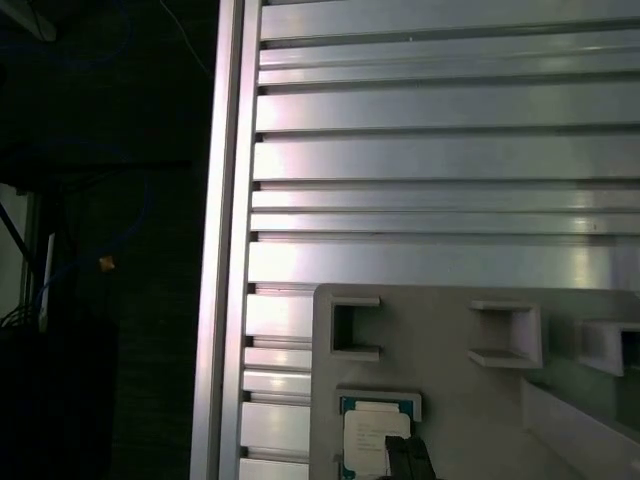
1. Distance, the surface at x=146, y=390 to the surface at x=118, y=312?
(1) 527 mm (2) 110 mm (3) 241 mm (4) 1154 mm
(3) 241 mm
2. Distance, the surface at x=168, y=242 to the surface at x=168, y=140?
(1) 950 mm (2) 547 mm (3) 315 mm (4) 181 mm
(3) 315 mm
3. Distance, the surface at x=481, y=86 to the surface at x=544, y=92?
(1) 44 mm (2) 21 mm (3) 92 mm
(1) 44 mm
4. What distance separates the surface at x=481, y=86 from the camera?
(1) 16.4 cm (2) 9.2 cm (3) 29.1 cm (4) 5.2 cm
(3) 29.1 cm
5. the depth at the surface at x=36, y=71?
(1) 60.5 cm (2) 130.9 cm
(2) 130.9 cm
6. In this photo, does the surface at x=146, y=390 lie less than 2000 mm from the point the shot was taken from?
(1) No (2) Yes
(2) Yes
